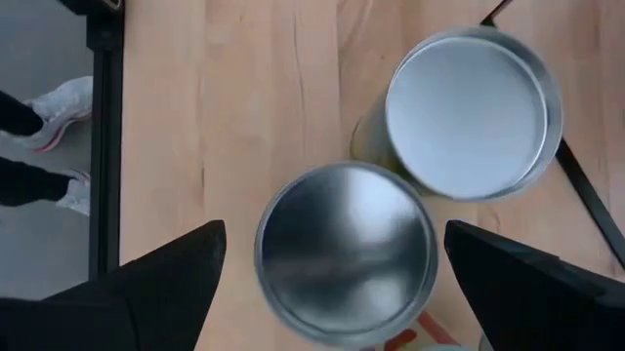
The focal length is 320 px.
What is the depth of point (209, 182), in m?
0.211
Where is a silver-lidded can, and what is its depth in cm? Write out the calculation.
Position in the image: (461, 128)
Edges: (392, 79), (555, 151)
Size in the image = √((555 - 392)² + (151 - 79)²) = 178 px
True size ≈ 6.8 cm
Depth = focal length × true size / size in the image = 320 × 6.8 / 178 = 12.2 cm
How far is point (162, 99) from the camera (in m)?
0.213
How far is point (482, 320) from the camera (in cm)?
9.2
